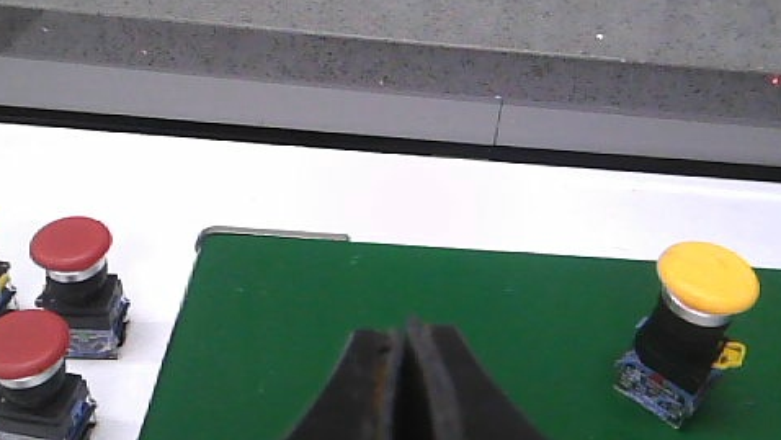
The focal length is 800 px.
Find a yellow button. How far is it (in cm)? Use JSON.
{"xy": [708, 277], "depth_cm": 30.9}
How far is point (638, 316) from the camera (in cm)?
39.6
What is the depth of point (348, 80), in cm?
57.4
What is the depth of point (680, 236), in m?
0.557
